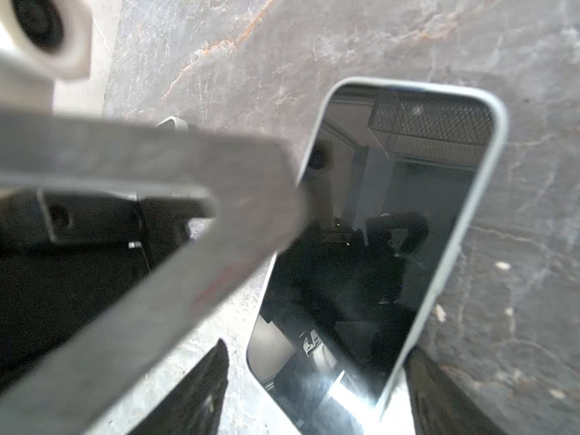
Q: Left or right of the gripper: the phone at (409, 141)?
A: Right.
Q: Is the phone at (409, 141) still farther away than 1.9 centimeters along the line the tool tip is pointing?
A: Yes.
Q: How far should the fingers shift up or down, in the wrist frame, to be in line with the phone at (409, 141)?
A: Up by 6.9 centimeters.
